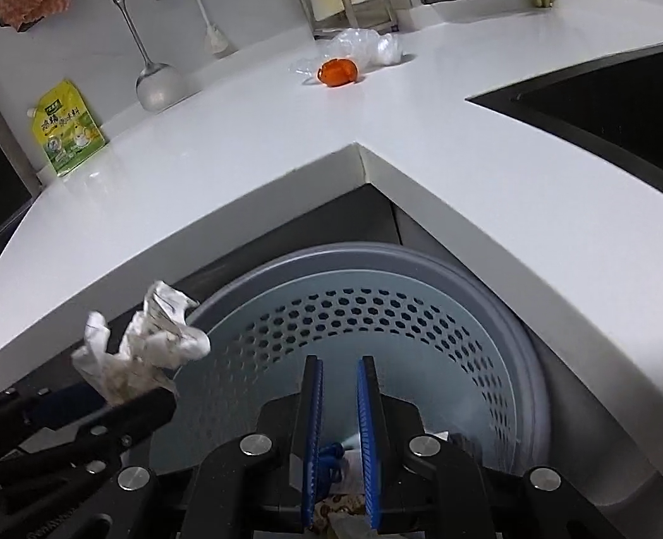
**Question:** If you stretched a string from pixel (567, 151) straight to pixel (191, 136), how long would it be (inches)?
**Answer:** ~15.9 inches

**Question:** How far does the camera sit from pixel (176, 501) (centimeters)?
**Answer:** ~6.6 centimeters

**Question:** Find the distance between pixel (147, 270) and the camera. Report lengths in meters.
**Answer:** ~0.261 meters

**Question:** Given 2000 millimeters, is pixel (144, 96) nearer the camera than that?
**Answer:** yes

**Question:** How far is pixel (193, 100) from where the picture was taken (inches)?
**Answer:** ~25.0 inches

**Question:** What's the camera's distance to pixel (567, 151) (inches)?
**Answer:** ~7.4 inches

